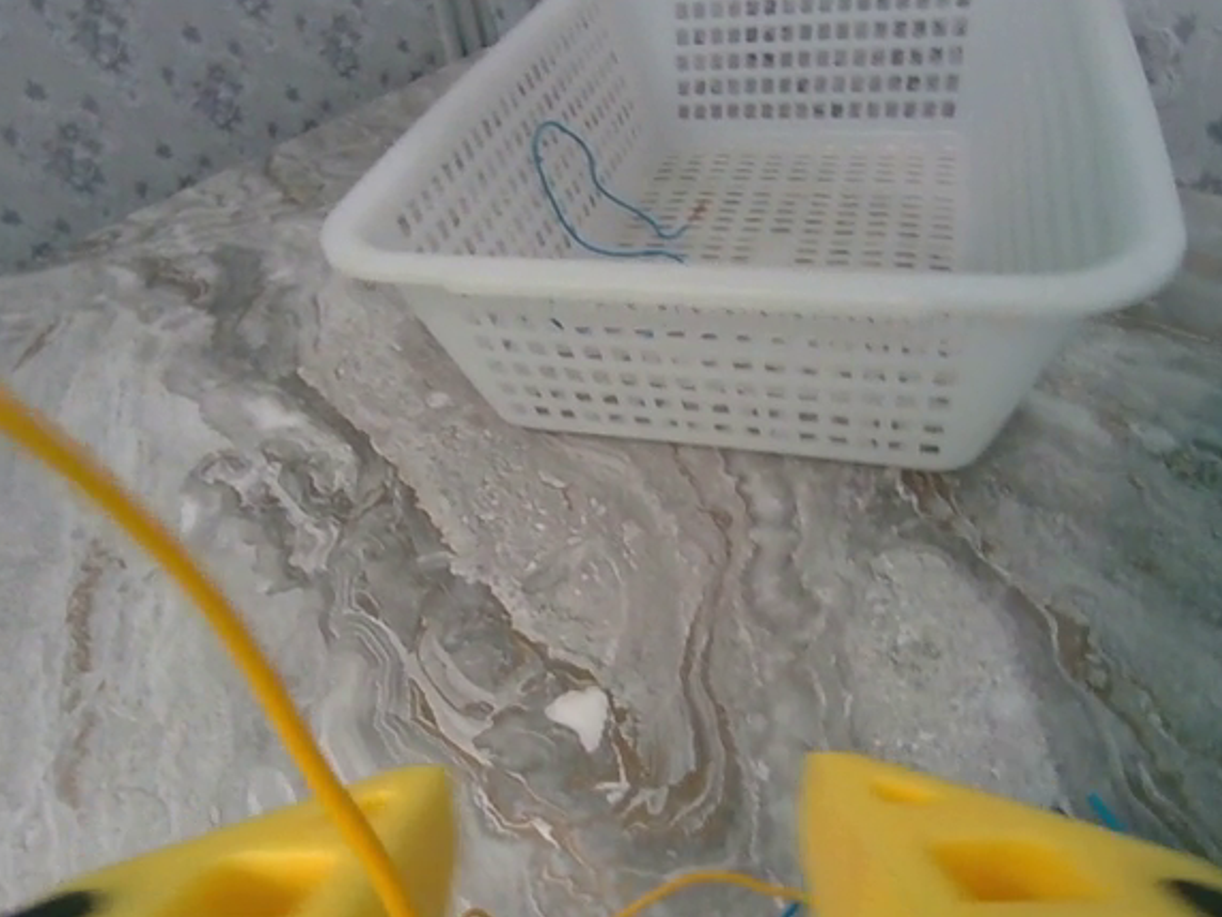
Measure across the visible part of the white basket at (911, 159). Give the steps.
Real span: about 25.9 cm
Opposite edges: (332, 218), (1180, 218)
Apparent span = 1180 - 332 = 848 px
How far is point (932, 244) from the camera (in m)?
0.406
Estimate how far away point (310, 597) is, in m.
0.309
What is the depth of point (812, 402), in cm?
28.2
